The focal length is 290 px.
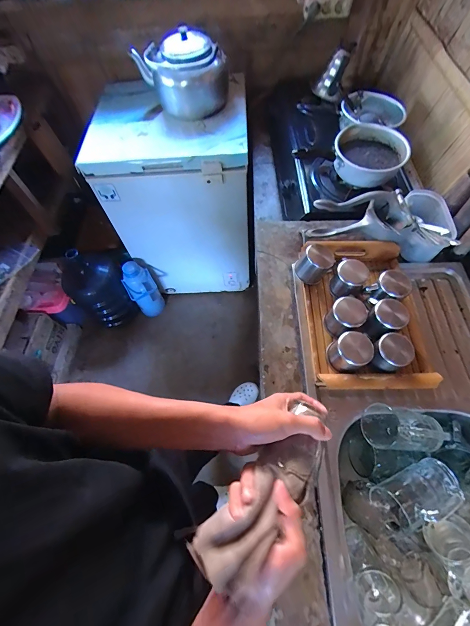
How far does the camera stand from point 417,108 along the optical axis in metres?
1.00

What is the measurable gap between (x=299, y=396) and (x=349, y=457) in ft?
0.89

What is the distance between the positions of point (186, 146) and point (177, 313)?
860 millimetres

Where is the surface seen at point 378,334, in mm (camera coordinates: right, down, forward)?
(283, 42, 580)

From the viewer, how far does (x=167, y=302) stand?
5.521 feet

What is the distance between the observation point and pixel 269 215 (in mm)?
963

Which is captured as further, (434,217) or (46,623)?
(434,217)

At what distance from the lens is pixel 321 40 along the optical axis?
1.12 metres

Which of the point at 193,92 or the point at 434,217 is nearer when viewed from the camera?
the point at 434,217

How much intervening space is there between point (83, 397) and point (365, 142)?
3.197 ft

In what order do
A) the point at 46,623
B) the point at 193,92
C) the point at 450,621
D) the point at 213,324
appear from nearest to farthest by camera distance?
1. the point at 46,623
2. the point at 450,621
3. the point at 193,92
4. the point at 213,324

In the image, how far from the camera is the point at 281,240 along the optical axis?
775mm

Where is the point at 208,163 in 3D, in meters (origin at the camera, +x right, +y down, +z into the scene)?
(-0.089, -0.493, 0.974)

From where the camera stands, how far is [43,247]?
1400 millimetres

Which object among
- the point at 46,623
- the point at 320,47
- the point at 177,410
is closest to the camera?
the point at 46,623

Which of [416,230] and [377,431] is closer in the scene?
[377,431]

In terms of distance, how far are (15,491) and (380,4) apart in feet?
5.37

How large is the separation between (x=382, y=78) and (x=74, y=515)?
5.353ft

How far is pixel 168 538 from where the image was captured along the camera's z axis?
0.34 metres

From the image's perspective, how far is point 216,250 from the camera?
56.51 inches

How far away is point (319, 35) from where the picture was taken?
3.628ft

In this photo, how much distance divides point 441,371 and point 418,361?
2.06 inches

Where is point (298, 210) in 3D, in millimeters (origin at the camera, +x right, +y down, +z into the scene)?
(191, -310, 887)
